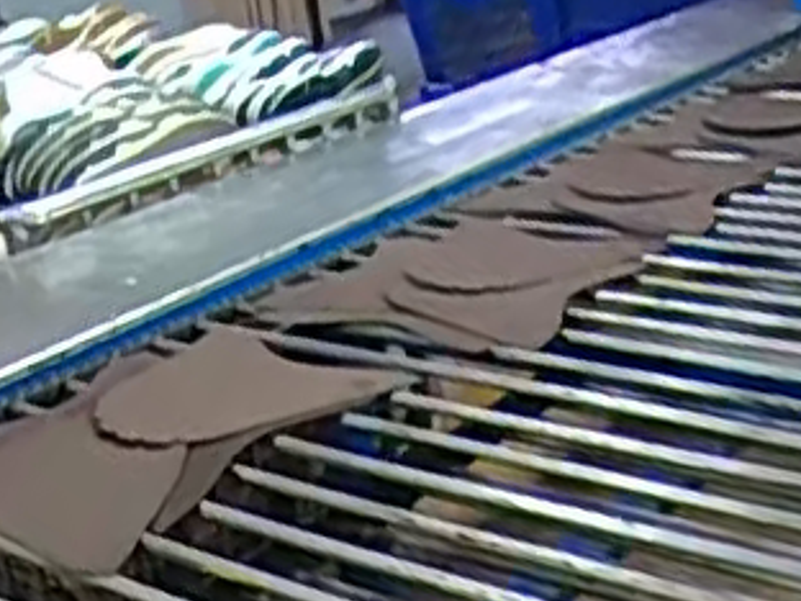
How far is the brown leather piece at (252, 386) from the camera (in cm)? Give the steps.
Endpoints: (98, 430), (403, 374)
Real span ≈ 27.3 cm
Span in the image = sqrt((403 - 98)^2 + (430 - 374)^2) = 310 px
Focal length ≈ 1480 px
Depth = focal length * real span / span in the image = 1480 * 27.3 / 310 = 130.3 cm
